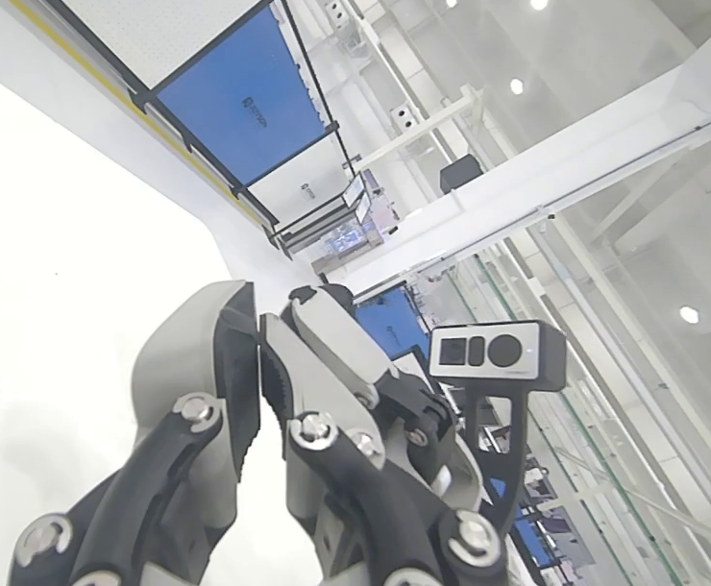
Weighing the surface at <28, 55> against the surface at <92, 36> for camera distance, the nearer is the surface at <28, 55>.
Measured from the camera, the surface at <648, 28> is 3.59m away.
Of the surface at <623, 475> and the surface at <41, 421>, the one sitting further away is the surface at <623, 475>.
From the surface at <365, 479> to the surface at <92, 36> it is 2.05m.
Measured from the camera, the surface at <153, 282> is 0.45m away.
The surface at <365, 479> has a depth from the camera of 0.08m.
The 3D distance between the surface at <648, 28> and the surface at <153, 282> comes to 4.21m.
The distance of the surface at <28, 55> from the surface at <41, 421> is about 1.63m.
